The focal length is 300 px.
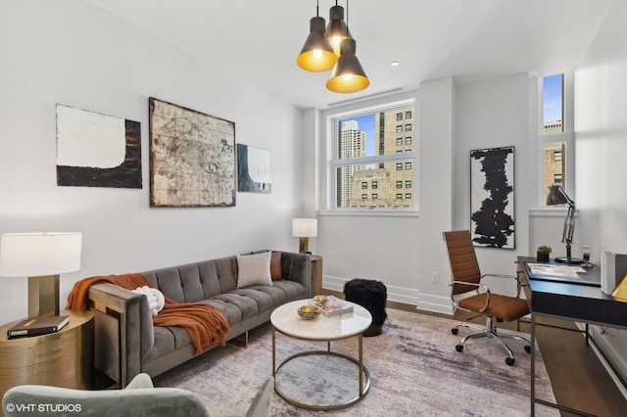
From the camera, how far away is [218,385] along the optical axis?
2172 mm

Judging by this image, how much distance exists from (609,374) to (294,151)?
13.6 feet

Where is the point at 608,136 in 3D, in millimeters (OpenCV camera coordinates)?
(2402, -586, 2449)

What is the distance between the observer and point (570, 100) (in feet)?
11.7

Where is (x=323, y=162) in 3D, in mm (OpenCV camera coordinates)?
(167, -742, 4902)

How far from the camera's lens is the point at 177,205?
2.97m

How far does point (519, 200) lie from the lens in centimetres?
356

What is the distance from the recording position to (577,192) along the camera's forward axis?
3.43 meters

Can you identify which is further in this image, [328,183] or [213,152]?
[328,183]

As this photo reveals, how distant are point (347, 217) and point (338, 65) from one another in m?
2.96

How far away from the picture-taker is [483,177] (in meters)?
3.75

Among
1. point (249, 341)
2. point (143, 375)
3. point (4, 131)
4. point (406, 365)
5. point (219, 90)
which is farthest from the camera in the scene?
point (219, 90)

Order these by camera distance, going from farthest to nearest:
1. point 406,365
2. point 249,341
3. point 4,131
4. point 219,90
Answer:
point 219,90
point 249,341
point 406,365
point 4,131

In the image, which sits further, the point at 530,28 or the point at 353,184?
the point at 353,184

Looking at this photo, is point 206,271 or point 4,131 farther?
point 206,271

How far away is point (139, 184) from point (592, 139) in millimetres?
4232

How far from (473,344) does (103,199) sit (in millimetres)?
3491

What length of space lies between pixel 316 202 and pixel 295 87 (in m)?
1.75

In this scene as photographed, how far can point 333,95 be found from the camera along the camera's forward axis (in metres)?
4.26

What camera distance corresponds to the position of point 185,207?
3.04 m

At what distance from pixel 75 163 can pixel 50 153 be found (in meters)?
0.16

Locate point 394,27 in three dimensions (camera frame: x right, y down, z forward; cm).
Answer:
(71, -160, 266)

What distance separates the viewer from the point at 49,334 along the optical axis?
5.54ft
